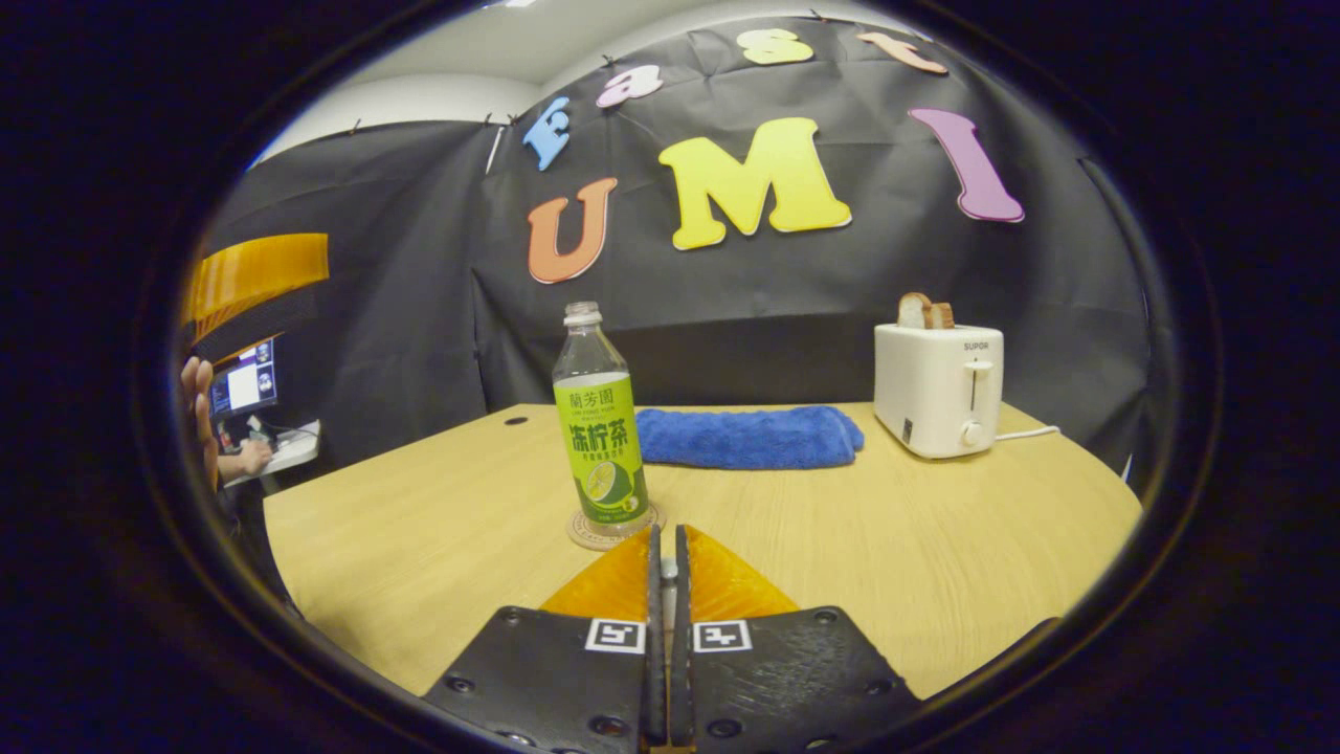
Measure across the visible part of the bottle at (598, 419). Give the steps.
Physical size ≈ 5.6 cm
Edges: (562, 425), (634, 414)
Size in pixels = √((634 - 562)² + (425 - 414)²) = 73 px
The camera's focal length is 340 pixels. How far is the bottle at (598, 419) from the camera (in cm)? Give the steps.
Distance = focal length × physical size / size in pixels = 340 × 5.6 / 73 = 26.1 cm
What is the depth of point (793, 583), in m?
0.173
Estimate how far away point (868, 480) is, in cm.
28.9
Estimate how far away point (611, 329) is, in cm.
68.5
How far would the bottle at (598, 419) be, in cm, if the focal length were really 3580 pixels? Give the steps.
Distance = focal length × physical size / size in pixels = 3580 × 5.6 / 73 = 274.6 cm
